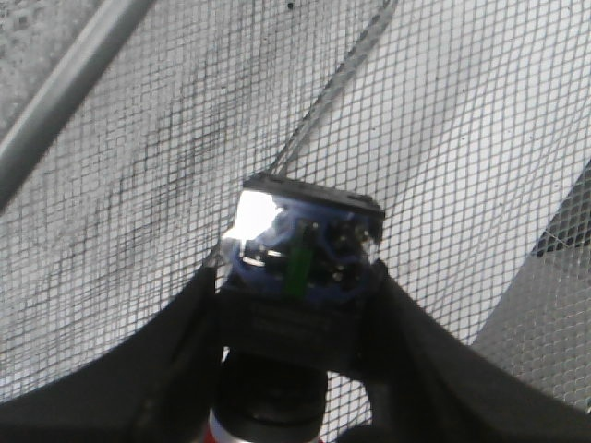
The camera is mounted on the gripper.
* **pixel (483, 201) behind pixel (78, 72) (depth) (cm):** 16.2
* **pixel (362, 197)/pixel (149, 150) farther from lens:** pixel (149, 150)
* **pixel (570, 114) observed depth (cm):** 23.8
* **camera-to-pixel (431, 185) distance (cm):** 23.6
* **d(pixel (295, 136), pixel (570, 114)) (cm):** 14.4
* **pixel (295, 136) depth value (cm):** 23.5
